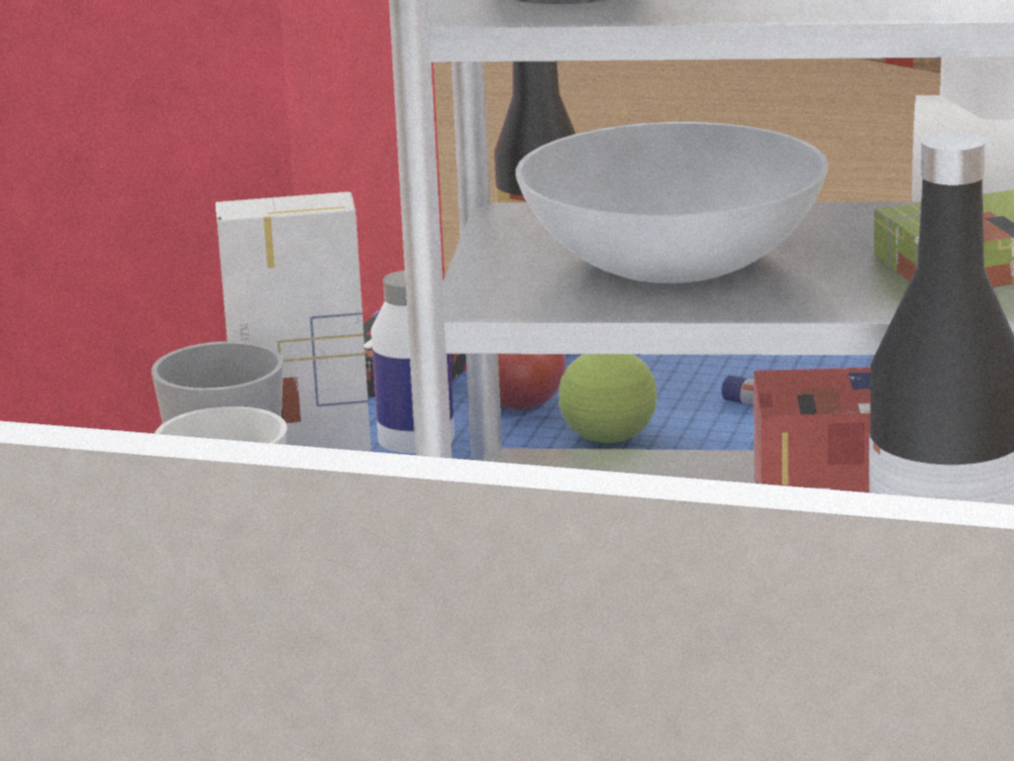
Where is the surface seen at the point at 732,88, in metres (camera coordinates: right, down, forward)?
(0.427, -0.553, 5.214)

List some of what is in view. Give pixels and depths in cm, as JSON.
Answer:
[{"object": "box", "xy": [301, 308], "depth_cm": 166.0}]

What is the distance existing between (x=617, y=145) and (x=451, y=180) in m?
3.179

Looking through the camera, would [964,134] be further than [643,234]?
No

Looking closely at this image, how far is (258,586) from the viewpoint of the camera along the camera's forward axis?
1111 mm

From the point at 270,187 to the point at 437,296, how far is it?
1247mm

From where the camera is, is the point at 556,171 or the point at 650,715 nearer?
the point at 650,715

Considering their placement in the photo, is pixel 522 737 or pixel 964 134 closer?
pixel 522 737

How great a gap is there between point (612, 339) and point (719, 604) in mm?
410

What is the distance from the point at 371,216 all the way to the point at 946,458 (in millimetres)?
1616

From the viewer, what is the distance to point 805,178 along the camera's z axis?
5.024ft

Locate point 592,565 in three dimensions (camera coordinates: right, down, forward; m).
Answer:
(0.033, 0.071, 1.063)

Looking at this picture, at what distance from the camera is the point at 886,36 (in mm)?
1370

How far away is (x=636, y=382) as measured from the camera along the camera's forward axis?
5.636 feet

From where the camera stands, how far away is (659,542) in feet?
3.447

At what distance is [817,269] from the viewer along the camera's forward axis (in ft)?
4.952

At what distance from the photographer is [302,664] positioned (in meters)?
1.119

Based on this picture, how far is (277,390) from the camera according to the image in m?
1.601
